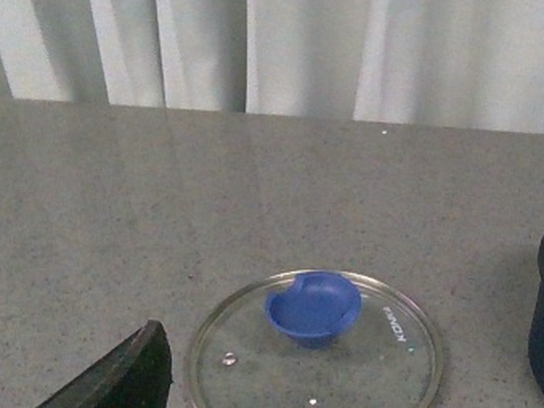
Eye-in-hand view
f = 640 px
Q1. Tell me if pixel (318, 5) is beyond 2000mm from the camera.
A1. no

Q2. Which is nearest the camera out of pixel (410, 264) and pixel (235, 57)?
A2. Pixel (410, 264) is nearer.

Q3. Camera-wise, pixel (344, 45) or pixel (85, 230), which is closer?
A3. Pixel (85, 230) is nearer.

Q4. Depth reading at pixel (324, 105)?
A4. Close to 769mm.

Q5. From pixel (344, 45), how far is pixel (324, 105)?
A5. About 77mm, straight-line.

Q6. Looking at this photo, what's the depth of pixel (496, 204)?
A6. Estimated at 575mm.

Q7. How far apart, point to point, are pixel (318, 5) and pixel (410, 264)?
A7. Straight line: 334mm.

